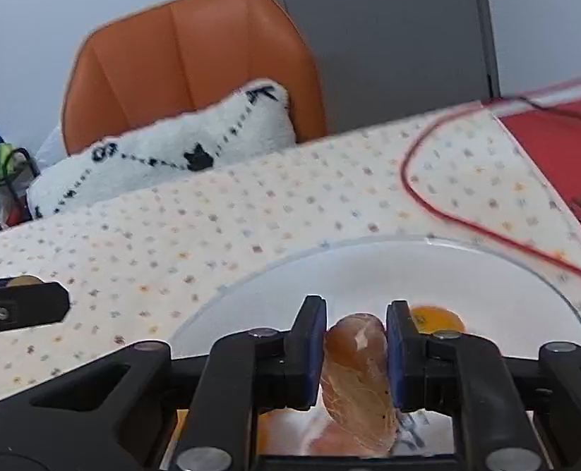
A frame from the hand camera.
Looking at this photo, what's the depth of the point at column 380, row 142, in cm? 49.7 cm
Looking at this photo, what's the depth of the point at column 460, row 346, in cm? 9.5 cm
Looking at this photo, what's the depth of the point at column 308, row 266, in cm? 29.9 cm
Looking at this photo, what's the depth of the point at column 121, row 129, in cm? 92.3 cm
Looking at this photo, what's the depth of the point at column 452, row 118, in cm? 49.8 cm
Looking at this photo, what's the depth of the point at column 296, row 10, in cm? 172.1 cm
